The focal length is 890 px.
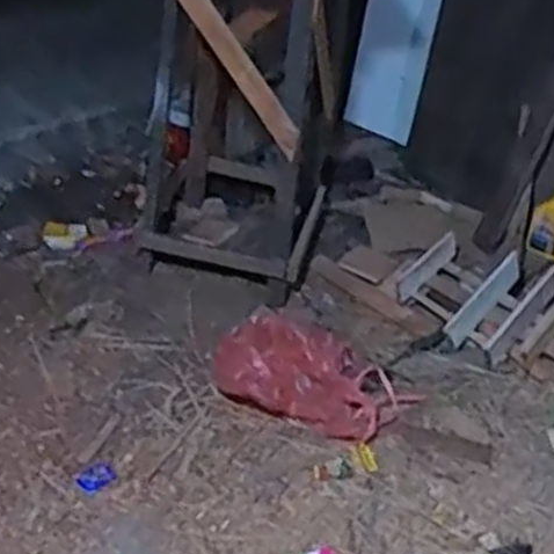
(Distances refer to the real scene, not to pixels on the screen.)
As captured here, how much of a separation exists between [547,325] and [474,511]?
46.5 centimetres

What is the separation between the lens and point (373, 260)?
209.4 cm

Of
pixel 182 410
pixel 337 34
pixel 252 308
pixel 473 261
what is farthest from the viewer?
pixel 337 34

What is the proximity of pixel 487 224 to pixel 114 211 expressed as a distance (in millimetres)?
938

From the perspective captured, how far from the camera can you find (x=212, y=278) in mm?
1997

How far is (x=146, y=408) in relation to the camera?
1.69m

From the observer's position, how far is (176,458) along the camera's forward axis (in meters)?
1.60

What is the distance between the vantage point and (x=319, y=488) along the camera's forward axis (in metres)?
1.60

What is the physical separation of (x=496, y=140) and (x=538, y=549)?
116.7 centimetres

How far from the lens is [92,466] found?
1.57 m

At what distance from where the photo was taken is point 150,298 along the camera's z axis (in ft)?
6.39

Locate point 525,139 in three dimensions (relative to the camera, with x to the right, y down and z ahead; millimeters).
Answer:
(595, -329, 2101)

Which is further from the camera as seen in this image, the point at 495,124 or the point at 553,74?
the point at 495,124

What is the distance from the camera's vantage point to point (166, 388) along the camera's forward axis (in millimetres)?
1755

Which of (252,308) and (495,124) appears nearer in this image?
(252,308)

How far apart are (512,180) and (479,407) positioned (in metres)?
0.63

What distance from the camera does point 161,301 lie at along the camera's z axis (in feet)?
6.38

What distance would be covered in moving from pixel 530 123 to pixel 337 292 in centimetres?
61.6

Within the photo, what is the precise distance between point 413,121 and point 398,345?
0.92 metres

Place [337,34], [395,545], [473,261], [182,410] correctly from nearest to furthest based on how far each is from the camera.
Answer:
1. [395,545]
2. [182,410]
3. [473,261]
4. [337,34]

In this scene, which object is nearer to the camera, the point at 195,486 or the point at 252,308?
the point at 195,486

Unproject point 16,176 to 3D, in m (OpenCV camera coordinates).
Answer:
(-0.660, -0.255, 2.256)

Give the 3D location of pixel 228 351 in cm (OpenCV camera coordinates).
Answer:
(-9.5, 14.7, 176.3)
